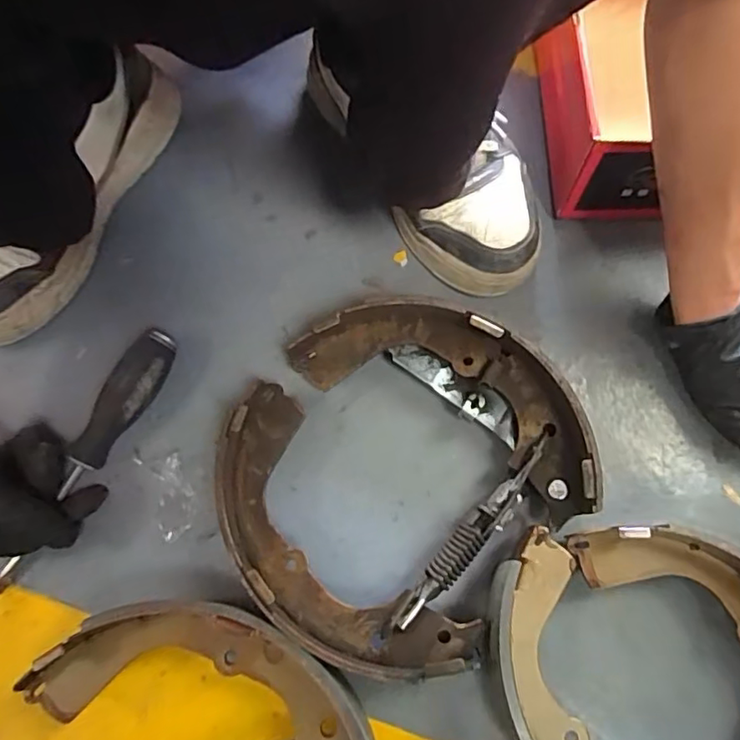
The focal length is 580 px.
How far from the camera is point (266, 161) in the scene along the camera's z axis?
0.54m

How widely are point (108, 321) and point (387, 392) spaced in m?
0.23

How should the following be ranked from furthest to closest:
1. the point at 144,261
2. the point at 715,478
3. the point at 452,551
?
the point at 144,261 → the point at 715,478 → the point at 452,551

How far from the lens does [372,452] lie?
43.8 centimetres

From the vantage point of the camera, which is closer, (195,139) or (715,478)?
(715,478)

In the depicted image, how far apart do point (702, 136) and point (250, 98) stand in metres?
0.38

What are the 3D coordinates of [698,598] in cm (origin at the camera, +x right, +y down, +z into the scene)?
(23.7, 16.5, 39.3)

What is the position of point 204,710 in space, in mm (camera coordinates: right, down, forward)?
(-113, 234, 382)

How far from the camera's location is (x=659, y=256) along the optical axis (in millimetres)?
485

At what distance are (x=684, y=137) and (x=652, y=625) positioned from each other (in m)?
0.32

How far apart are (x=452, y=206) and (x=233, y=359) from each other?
207mm

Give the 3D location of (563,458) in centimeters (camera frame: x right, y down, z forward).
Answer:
(13.8, 6.4, 40.1)

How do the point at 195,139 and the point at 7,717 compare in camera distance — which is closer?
the point at 7,717

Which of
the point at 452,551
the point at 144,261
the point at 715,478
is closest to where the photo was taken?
the point at 452,551

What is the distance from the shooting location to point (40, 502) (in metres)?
0.41

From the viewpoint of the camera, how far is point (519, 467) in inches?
15.71

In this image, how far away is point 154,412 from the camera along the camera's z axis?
453 mm

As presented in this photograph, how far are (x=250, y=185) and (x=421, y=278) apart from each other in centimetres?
17.3

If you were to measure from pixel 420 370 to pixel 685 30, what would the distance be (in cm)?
25.0

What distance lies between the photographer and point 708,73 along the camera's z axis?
32.3cm

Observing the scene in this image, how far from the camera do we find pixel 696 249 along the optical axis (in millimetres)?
379

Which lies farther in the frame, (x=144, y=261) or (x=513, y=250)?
(x=144, y=261)

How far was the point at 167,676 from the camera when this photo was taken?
1.274ft
